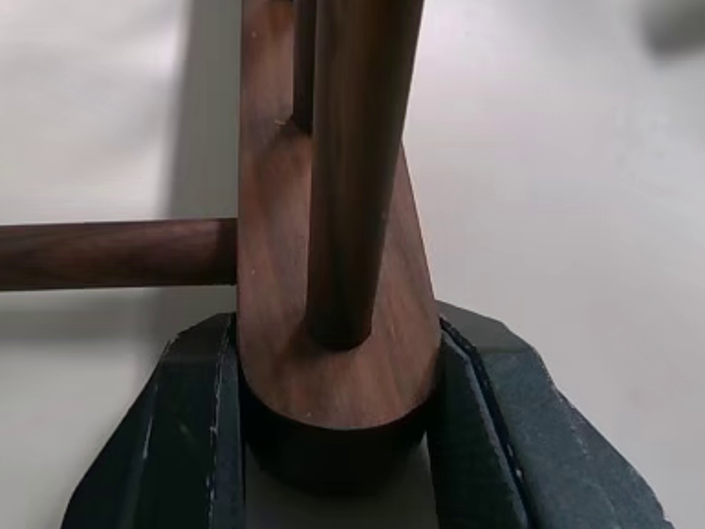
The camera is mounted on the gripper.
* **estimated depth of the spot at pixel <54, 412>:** 96 millimetres
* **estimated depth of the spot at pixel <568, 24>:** 156 millimetres
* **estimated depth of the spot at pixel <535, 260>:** 117 millimetres
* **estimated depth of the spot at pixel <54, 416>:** 96 millimetres
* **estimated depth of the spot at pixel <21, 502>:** 88 millimetres
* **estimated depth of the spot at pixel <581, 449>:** 68 millimetres
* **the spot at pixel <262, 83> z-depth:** 113 millimetres
